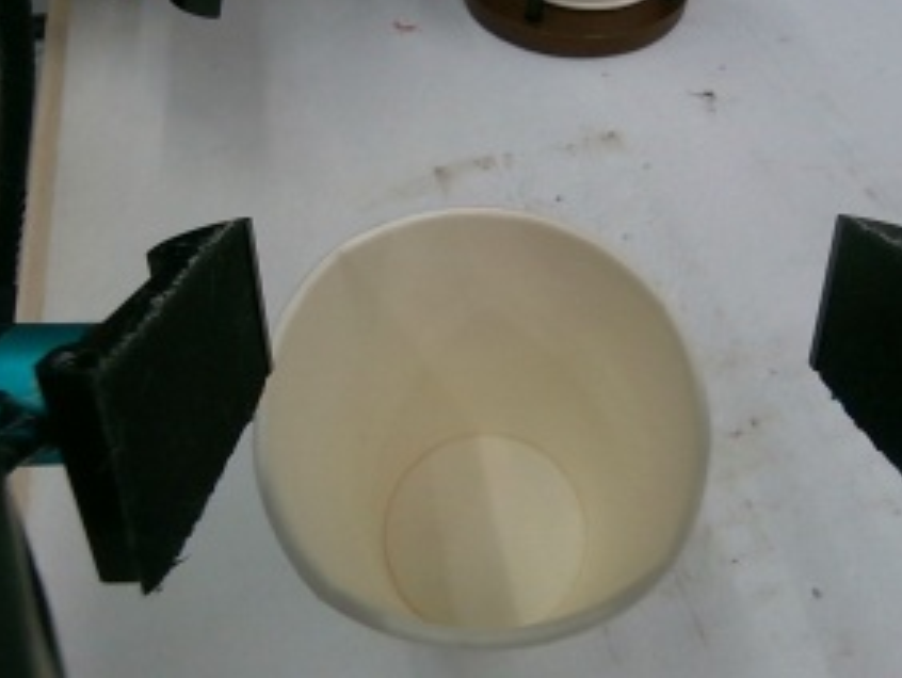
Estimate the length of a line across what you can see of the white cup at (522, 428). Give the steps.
Real size ≈ 6.8 cm
Edge pixels: (260, 428), (708, 428)
Apparent size = 708 − 260 = 448 px
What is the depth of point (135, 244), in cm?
24.0
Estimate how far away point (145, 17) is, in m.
0.313
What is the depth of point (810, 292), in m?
0.233
